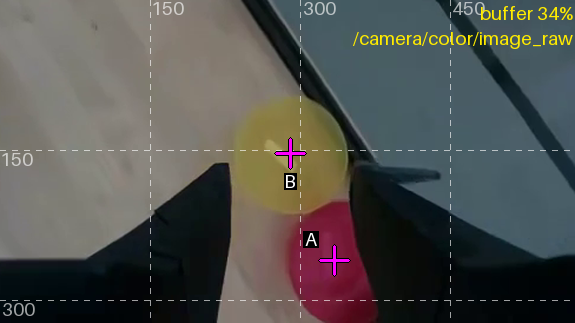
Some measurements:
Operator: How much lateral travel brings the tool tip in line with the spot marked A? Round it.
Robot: 8 centimetres right.
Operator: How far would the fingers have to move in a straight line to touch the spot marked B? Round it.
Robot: 32 centimetres.
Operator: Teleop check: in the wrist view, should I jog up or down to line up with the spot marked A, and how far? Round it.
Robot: 23 centimetres down.
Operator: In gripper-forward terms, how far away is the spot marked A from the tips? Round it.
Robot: 23 centimetres.
